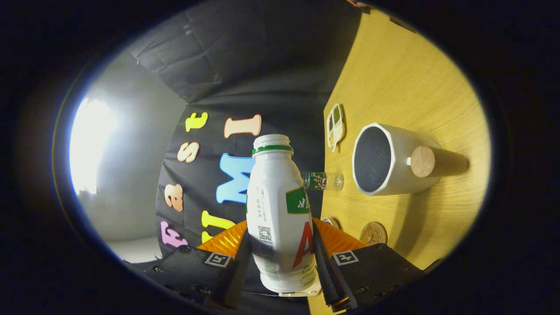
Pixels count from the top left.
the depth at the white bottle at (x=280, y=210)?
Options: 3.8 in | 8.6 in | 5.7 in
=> 3.8 in
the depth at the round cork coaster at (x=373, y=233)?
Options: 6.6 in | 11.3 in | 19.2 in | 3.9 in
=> 6.6 in
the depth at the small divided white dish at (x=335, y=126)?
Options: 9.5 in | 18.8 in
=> 18.8 in
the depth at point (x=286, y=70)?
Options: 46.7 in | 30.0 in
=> 30.0 in
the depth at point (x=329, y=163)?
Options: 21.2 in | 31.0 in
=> 21.2 in
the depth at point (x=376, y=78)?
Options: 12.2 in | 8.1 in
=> 8.1 in
